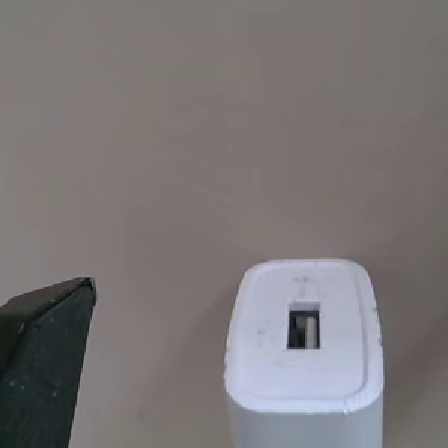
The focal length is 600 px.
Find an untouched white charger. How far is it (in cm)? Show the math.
Location: (304, 417)
Edges: (232, 430), (381, 430)
Size in the image = 381 − 232 = 149 px
Actual size ≈ 2.2 cm
Distance = focal length × actual size ÷ size in the image = 600 × 2.2 ÷ 149 = 8.9 cm
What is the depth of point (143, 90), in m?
0.098
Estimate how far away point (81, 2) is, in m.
0.092
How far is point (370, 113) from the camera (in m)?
0.095
